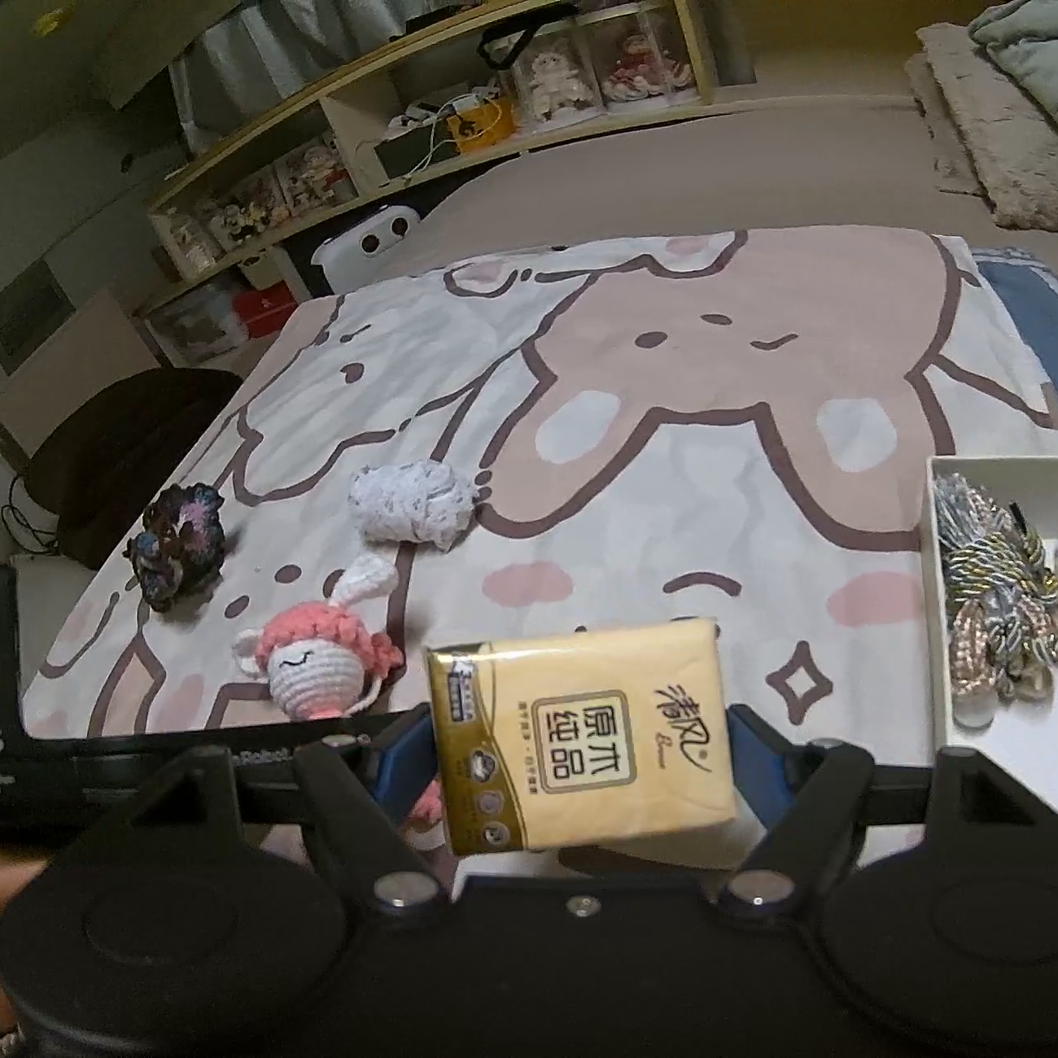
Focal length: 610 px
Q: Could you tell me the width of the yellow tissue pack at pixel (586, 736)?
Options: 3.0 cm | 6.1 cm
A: 6.1 cm
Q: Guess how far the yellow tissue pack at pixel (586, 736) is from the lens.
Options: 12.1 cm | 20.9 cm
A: 12.1 cm
